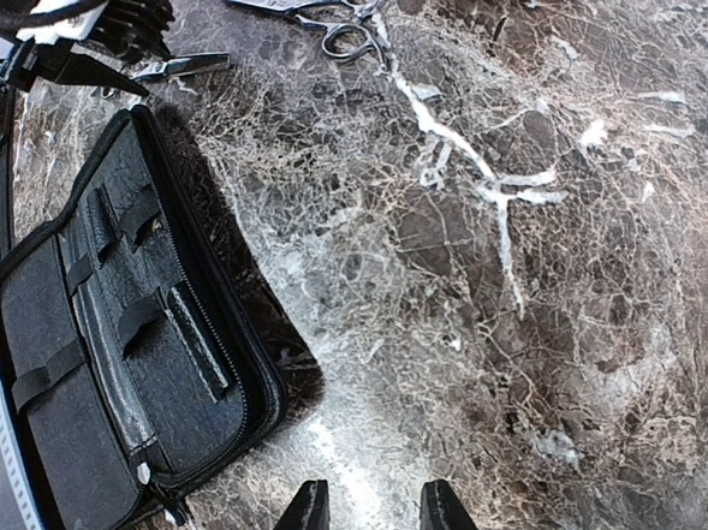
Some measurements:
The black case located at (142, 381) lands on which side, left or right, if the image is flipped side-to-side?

right

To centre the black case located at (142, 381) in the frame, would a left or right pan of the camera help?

left

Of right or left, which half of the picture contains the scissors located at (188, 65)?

left

